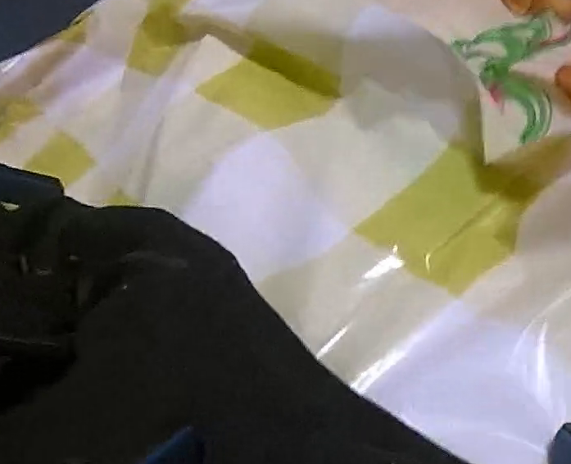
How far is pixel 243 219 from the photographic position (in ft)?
0.70

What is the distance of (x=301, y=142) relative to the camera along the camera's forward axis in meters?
0.24

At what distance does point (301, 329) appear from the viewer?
0.612 feet

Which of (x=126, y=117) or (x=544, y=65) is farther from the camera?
(x=126, y=117)

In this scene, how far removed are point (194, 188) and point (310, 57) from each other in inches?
3.25

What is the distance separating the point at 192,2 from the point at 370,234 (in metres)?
0.18

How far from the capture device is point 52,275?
8.93 inches

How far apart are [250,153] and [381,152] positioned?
0.05 m

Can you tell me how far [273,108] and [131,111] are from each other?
8.7cm

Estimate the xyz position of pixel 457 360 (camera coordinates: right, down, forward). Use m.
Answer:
(0.049, 0.036, 0.167)

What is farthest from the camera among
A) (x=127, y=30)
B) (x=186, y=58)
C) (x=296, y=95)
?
(x=127, y=30)

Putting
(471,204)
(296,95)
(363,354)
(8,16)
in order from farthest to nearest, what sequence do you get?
(8,16) → (296,95) → (471,204) → (363,354)

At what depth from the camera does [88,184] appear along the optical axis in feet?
0.92

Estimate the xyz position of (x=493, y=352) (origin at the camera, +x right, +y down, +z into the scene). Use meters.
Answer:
(0.059, 0.034, 0.164)

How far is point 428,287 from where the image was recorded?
7.43 inches

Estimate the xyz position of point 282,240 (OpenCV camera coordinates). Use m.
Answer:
(-0.001, 0.003, 0.208)

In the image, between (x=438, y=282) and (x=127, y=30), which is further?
(x=127, y=30)

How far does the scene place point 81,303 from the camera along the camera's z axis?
0.710 feet

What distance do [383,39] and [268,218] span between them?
0.09 m

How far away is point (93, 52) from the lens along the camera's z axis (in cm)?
36.6

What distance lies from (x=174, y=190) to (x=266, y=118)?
0.158ft

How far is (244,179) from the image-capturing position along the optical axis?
22.6 centimetres
